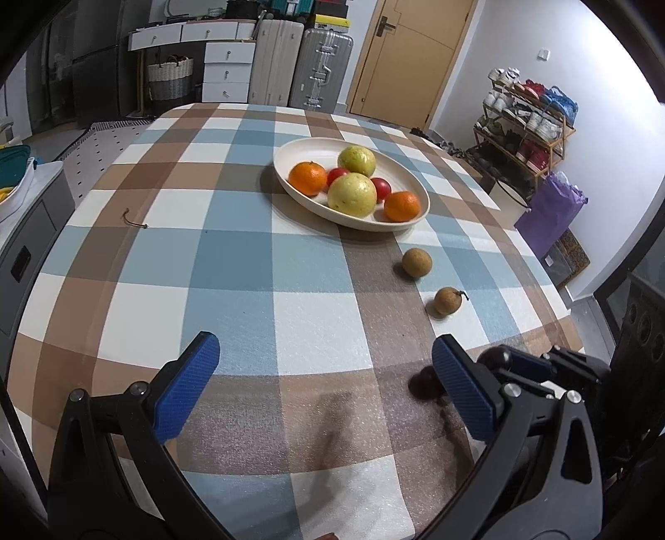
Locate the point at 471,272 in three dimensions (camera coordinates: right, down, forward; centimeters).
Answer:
(17.3, 1.5, 26.8)

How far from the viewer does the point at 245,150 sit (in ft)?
1.077

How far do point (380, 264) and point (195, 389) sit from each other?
0.192 meters

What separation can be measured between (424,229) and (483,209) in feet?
0.700

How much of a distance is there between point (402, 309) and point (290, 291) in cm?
9.5

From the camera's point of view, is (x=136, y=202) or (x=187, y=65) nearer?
(x=136, y=202)

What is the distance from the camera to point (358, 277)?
0.719 ft

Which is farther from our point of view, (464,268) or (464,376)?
(464,268)

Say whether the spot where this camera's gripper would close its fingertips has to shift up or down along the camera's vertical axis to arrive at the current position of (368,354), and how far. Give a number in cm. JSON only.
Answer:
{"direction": "down", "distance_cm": 3.3}

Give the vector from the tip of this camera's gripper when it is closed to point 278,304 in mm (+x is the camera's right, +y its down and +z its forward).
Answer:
(-34, -2, 52)

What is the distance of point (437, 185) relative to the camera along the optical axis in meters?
0.407

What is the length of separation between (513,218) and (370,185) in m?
1.304

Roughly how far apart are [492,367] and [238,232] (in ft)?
0.754

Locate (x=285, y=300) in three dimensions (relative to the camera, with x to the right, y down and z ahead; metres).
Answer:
(-0.030, 0.030, 0.187)

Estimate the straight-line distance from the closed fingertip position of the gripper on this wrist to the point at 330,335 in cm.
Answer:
5.0

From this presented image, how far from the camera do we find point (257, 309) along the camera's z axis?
0.576ft

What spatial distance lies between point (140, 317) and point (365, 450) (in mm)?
175

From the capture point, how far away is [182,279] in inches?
6.85

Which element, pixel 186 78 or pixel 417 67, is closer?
pixel 186 78

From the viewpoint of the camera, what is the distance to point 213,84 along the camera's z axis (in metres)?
1.351

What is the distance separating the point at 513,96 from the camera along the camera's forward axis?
1.084 m

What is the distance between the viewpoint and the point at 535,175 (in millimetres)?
1045

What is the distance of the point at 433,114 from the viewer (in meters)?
2.162

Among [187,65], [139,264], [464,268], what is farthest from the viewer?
[187,65]

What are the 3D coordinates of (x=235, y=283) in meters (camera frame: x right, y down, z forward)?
(-0.068, 0.018, 0.185)

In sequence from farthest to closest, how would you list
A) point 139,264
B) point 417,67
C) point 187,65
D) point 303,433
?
point 417,67 > point 187,65 > point 139,264 > point 303,433

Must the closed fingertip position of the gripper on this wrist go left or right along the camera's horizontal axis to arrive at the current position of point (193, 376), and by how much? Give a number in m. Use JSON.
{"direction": "left", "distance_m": 0.050}
